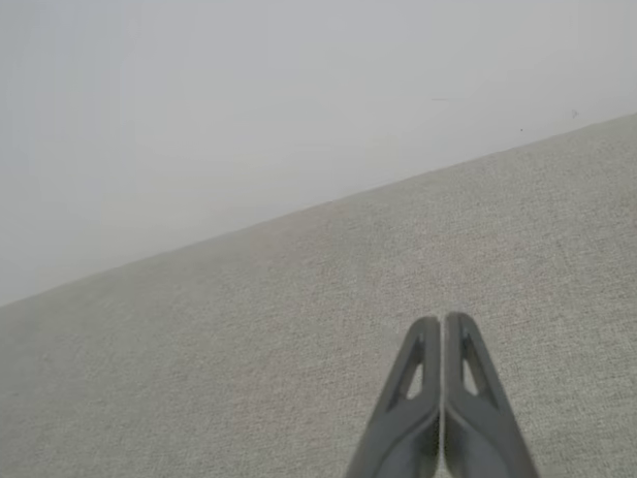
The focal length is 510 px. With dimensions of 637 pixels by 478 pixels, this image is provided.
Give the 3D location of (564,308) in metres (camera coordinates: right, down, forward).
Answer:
(0.118, 0.033, 0.229)

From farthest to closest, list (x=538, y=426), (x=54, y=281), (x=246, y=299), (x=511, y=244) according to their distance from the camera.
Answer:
1. (x=54, y=281)
2. (x=246, y=299)
3. (x=511, y=244)
4. (x=538, y=426)

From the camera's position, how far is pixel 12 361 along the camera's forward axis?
454mm

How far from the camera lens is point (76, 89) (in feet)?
2.290

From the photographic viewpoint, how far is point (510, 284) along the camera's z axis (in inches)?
10.23

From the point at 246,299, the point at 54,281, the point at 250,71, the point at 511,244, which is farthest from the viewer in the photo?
the point at 54,281

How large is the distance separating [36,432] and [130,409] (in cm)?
7.1

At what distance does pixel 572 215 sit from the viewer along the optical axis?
0.954 ft

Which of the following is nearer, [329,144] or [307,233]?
[307,233]

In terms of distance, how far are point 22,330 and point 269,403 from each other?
0.346m

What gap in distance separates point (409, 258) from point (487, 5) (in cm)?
37.6

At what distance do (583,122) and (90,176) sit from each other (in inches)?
25.07

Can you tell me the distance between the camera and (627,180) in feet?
0.985

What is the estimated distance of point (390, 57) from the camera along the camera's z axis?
0.602 meters

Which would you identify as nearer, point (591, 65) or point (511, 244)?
point (511, 244)

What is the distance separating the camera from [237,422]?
0.875ft

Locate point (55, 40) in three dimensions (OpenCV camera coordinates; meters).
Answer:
(-0.295, -0.225, 0.674)

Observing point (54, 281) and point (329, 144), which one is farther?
point (54, 281)

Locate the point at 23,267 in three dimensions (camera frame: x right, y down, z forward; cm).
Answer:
(-42.5, 4.6, 84.8)

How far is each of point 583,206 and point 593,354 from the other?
0.126 meters

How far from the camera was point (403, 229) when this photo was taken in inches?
14.27

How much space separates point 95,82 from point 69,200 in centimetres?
17.6

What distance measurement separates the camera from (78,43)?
2.199ft
